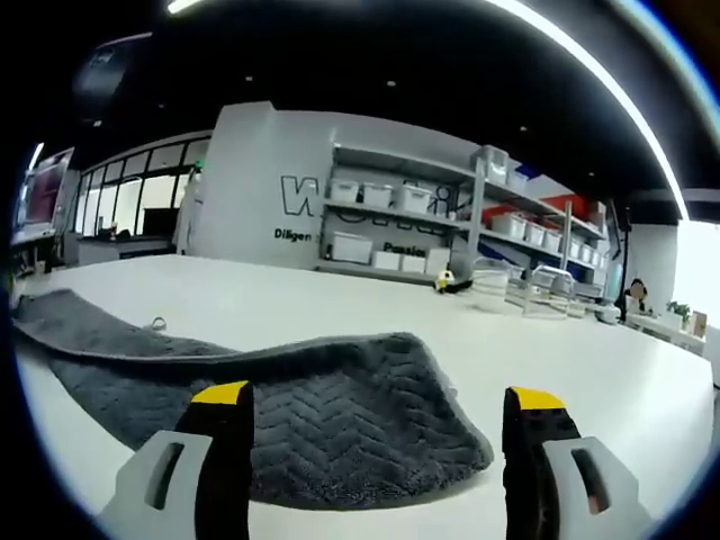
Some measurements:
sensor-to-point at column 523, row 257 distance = 297 cm
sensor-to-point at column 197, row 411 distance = 7 cm
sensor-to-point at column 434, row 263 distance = 239 cm
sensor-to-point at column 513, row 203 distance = 261 cm
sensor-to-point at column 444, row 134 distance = 259 cm
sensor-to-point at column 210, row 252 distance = 238 cm
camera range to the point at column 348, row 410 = 16 cm
